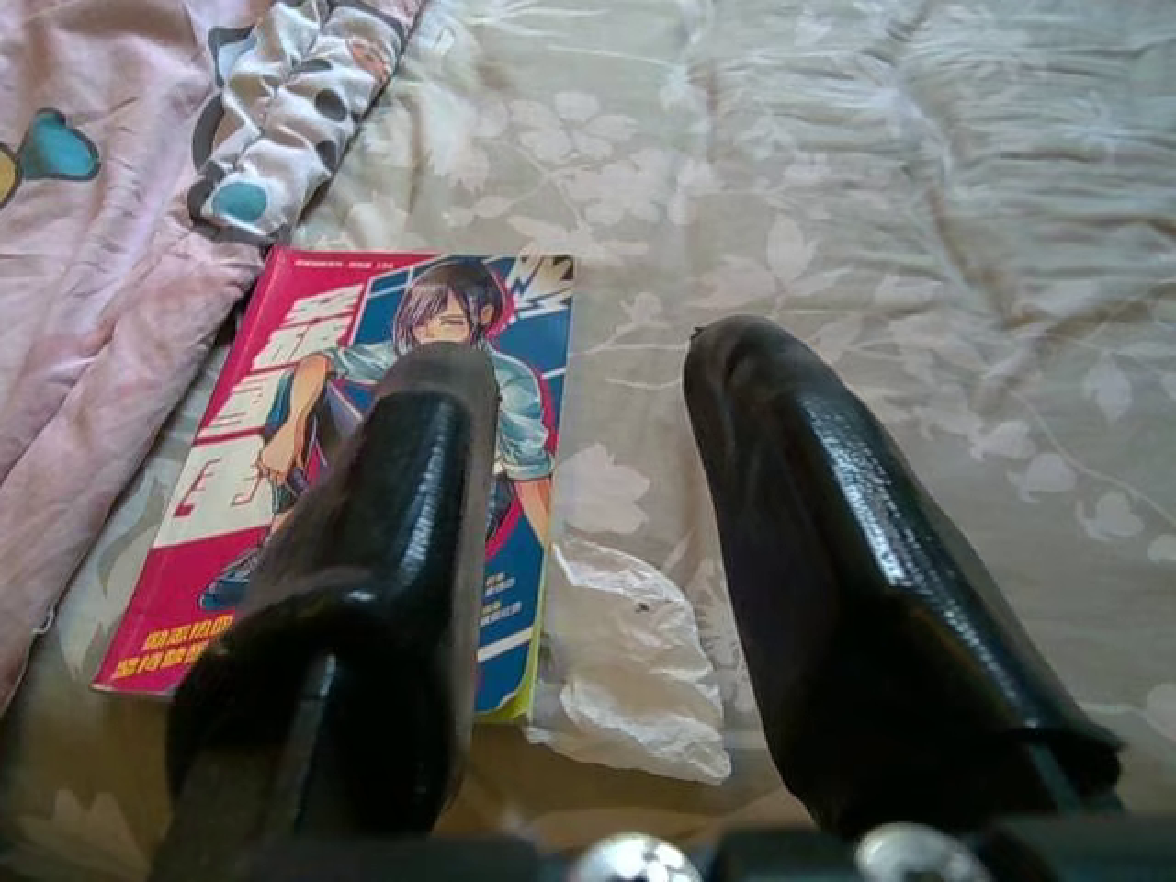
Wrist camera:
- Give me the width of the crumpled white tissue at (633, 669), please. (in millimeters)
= 56
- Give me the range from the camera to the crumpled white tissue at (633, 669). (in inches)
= 9.4
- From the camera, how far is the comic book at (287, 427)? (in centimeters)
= 28.8
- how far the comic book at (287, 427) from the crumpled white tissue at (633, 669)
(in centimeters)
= 16.2
